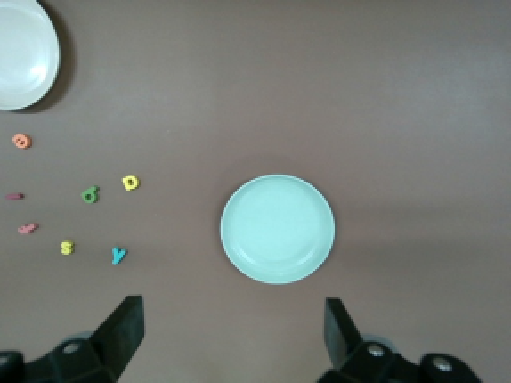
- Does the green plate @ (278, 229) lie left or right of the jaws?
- Right, no doubt.
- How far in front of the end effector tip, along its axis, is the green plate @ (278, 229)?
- About 39.3 centimetres, forward only.
